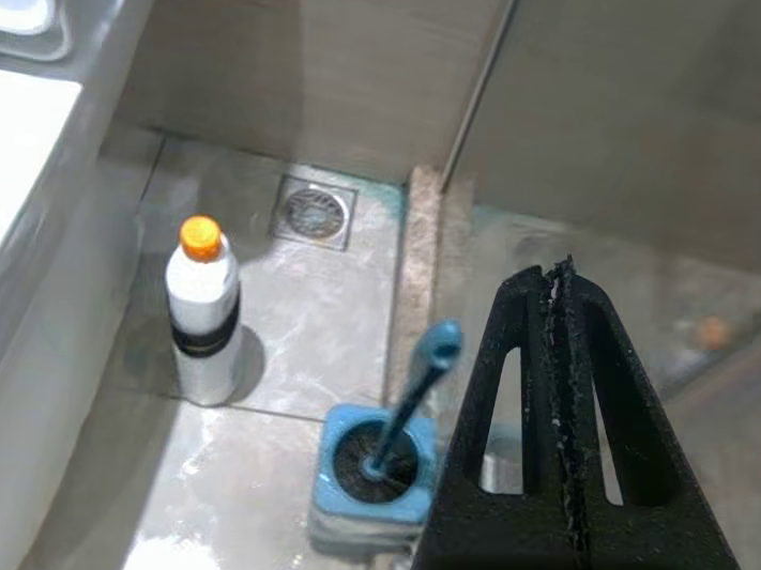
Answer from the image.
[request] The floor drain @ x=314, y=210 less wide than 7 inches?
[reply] yes
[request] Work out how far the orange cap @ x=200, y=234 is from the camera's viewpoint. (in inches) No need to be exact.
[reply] The depth is 21 inches.
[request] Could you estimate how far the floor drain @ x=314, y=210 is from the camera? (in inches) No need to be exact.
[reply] Roughly 36 inches from the viewpoint.
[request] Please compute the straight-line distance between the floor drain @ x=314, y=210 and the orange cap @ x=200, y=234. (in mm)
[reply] Around 388 millimeters, point to point.
